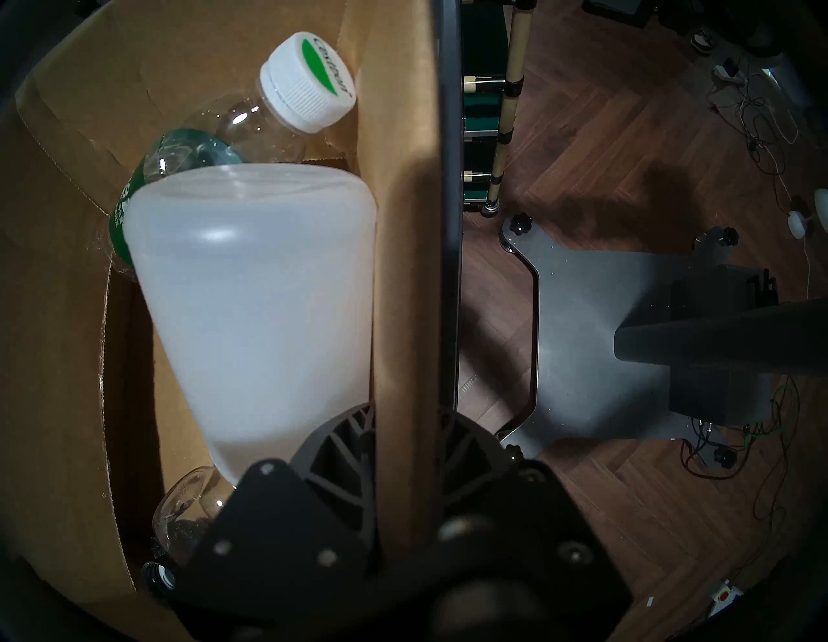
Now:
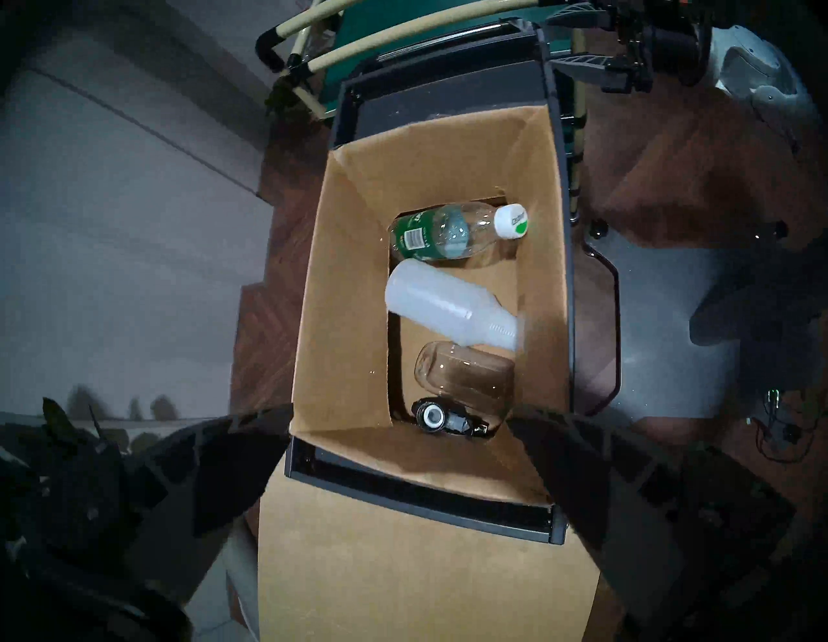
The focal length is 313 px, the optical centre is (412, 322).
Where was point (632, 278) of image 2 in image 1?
[554, 283]
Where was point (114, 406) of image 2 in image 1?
out of view
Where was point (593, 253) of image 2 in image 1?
[511, 249]
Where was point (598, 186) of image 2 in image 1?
[523, 172]
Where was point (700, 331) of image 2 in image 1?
[625, 345]
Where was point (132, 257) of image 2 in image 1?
out of view
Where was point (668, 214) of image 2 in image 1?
[599, 210]
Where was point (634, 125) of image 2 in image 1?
[571, 104]
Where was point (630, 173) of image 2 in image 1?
[561, 159]
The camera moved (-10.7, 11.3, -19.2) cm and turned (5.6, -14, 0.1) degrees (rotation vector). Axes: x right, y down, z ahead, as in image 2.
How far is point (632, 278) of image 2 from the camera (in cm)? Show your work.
Match in image 1: (554, 283)
Lens distortion: too large to triangulate
Depth by eye ≈ 98.0 cm
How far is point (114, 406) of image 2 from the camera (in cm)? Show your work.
Match in image 1: out of view, so can't triangulate
Depth by eye ≈ 130.6 cm
